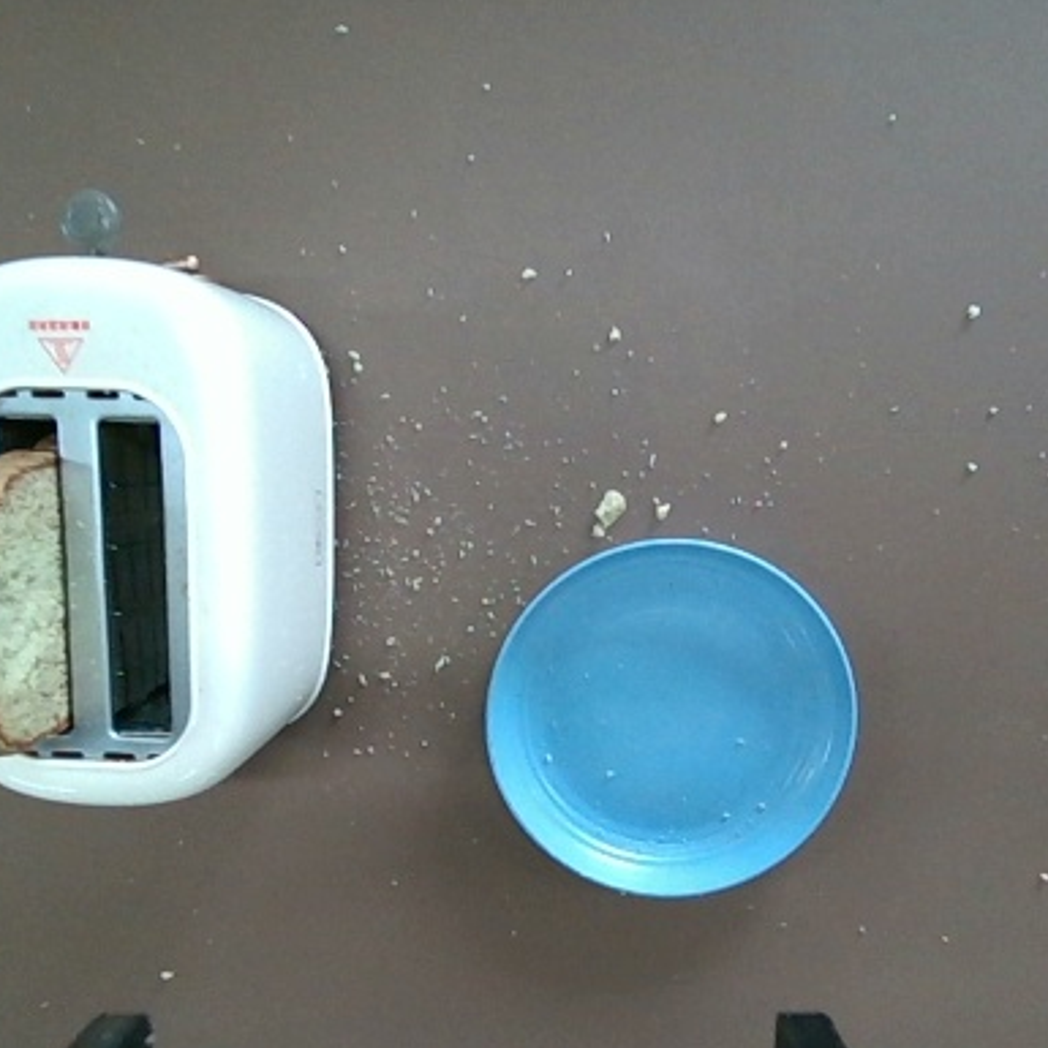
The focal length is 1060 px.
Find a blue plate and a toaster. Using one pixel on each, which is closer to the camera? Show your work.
Blue plate: pixel (673, 695), depth ≈ 58.1 cm
Toaster: pixel (178, 393), depth ≈ 40.4 cm
Depths: 40.4 < 58.1
Closer: toaster
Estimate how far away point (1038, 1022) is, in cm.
61.4
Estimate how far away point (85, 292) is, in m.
0.398
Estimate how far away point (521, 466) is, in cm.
56.5
